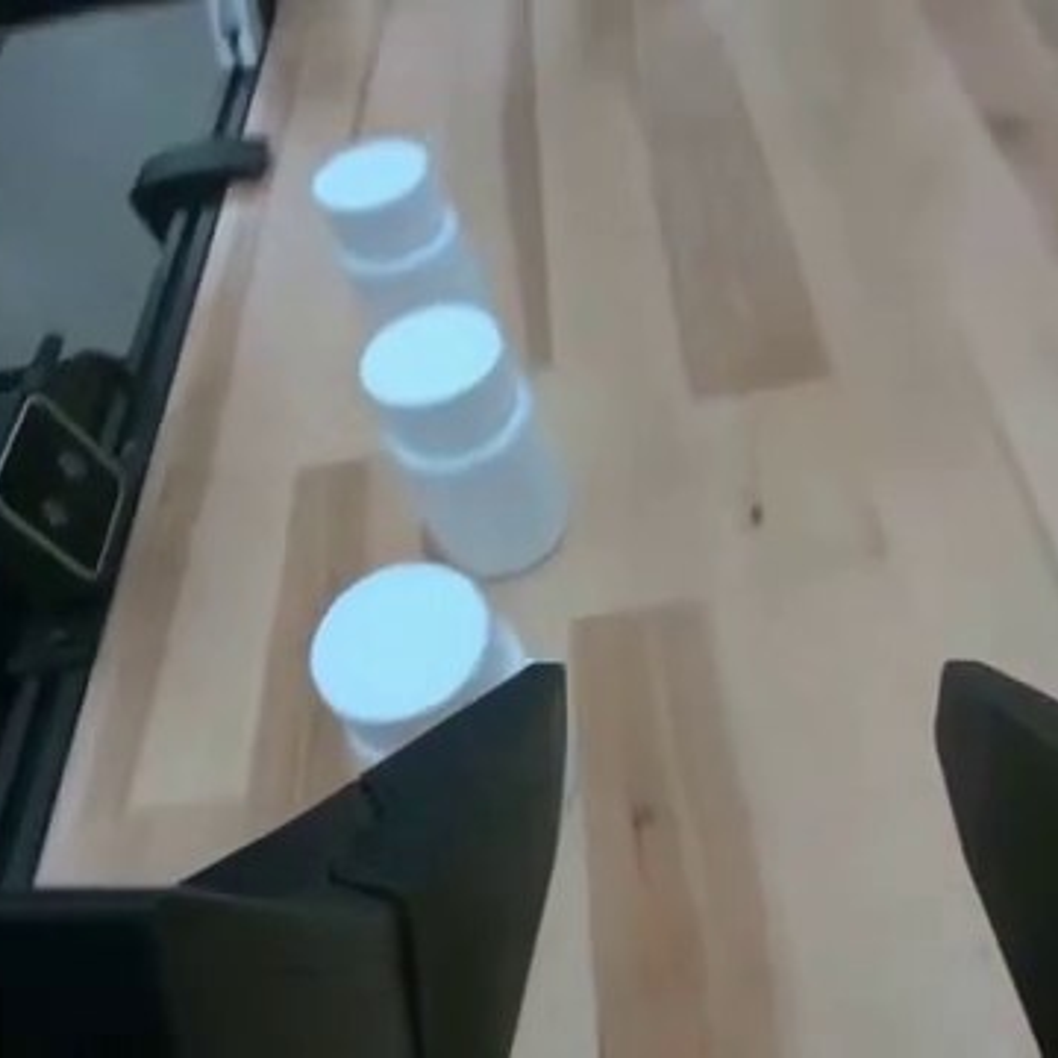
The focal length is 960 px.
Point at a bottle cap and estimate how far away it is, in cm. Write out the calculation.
Position in the image: (404, 636)
Endpoints: (323, 700), (483, 596)
Size in pixels = sqrt((483 - 323)^2 + (700 - 596)^2) = 191 px
True size ≈ 3.5 cm
Depth = focal length * true size / size in pixels = 960 * 3.5 / 191 = 17.6 cm
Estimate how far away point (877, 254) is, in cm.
33.8
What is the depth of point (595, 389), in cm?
31.7
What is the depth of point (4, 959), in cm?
3.5
